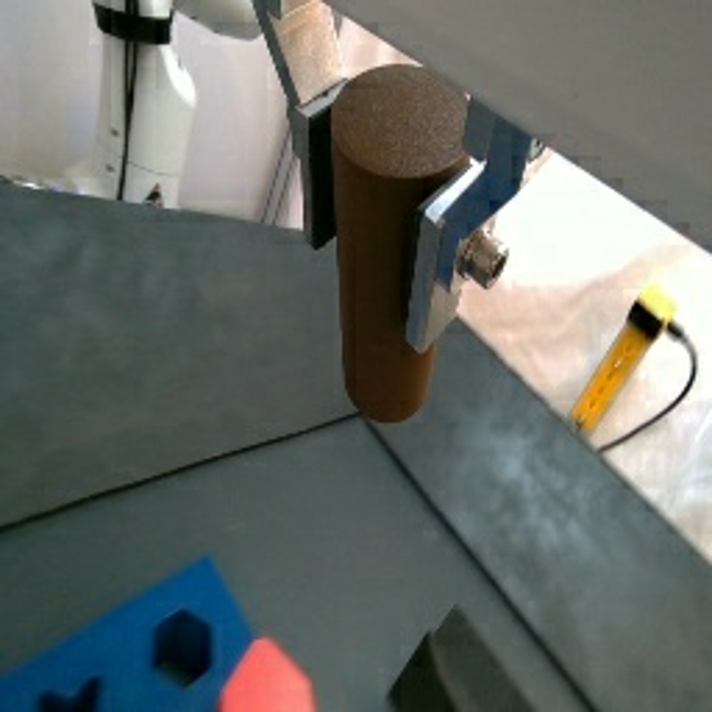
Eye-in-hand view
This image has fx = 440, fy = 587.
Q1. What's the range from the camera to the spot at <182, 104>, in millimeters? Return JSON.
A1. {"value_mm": 538}

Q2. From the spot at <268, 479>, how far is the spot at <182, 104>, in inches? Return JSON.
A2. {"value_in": 14.3}

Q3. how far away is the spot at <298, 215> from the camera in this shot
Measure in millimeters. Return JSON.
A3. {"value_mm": 1088}

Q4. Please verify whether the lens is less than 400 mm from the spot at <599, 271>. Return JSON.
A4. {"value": false}

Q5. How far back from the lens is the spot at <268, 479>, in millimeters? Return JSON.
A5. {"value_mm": 509}

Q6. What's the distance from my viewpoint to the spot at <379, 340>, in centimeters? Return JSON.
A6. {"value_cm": 15.2}

